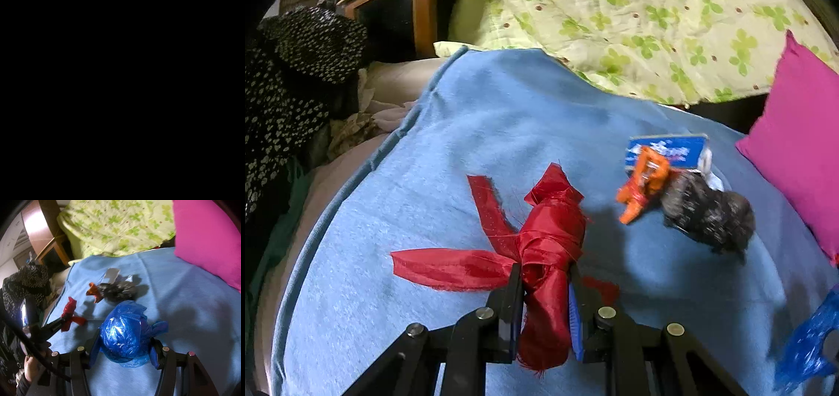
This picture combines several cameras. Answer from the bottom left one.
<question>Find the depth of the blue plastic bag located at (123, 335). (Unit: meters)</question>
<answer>The blue plastic bag located at (123, 335) sits about 0.084 meters away.</answer>
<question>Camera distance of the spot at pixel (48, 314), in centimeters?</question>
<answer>Somewhere near 41.9 centimeters.</answer>
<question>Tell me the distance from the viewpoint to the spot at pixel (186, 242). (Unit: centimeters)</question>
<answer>24.0 centimeters or so.</answer>
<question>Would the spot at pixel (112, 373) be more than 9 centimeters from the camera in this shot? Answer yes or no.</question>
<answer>Yes</answer>
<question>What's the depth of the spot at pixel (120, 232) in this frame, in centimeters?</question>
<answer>Approximately 62.0 centimeters.</answer>
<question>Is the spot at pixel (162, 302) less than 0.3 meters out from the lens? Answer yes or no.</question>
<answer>Yes</answer>
